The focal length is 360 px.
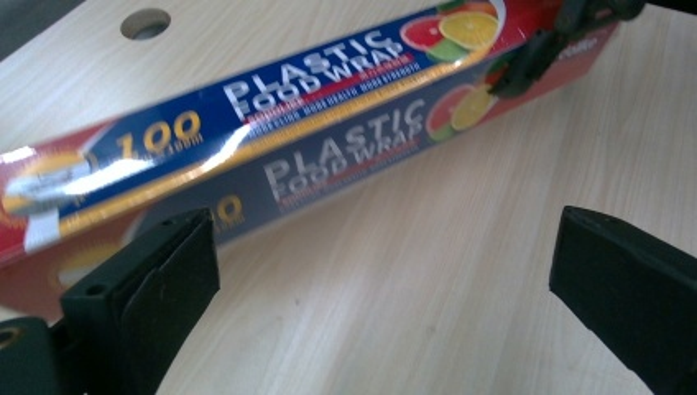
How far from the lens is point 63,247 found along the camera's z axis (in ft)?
0.450

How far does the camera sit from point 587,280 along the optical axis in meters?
0.083

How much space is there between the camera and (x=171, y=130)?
0.153 metres

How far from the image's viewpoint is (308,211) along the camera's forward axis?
0.257m

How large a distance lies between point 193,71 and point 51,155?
20.1cm

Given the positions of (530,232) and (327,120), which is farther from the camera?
(530,232)

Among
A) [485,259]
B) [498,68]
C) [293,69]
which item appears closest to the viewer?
[293,69]

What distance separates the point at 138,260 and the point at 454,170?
23.9cm

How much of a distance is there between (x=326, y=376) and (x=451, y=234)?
122 millimetres

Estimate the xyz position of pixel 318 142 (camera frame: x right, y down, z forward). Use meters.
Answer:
(-0.014, -0.025, 0.164)

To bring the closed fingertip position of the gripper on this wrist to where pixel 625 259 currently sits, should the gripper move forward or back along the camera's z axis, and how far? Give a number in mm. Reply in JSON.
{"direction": "back", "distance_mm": 42}

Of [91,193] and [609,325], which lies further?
[91,193]

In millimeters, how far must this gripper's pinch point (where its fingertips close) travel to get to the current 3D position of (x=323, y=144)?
66

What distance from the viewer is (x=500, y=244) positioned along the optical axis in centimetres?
24.3

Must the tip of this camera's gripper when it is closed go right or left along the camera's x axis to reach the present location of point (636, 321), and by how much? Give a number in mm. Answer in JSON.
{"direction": "right", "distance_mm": 48}

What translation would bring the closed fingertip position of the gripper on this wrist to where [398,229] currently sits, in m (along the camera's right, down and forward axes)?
(0.025, 0.015, 0.136)

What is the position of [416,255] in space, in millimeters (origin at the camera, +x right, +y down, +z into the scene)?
(46, 39, 241)

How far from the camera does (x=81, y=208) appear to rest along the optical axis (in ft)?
0.451

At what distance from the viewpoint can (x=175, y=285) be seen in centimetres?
7.4

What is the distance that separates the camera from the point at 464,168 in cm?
27.1

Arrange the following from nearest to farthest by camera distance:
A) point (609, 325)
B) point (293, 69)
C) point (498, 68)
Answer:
1. point (609, 325)
2. point (293, 69)
3. point (498, 68)

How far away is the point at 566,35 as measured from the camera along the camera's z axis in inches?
7.15

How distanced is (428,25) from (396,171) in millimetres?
112

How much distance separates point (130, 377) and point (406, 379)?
0.179 m

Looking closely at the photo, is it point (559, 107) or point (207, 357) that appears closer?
point (207, 357)

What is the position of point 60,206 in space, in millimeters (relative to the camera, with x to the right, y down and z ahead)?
(-112, 3, 137)

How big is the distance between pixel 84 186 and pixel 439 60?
16.5 cm
